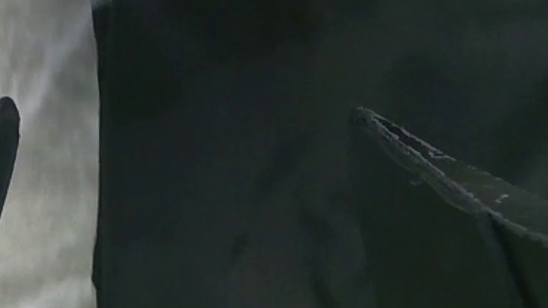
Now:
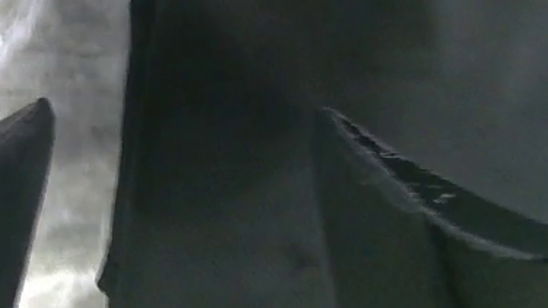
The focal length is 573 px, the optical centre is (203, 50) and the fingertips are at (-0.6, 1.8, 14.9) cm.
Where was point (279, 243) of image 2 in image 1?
[230, 234]
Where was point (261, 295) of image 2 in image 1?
[216, 279]
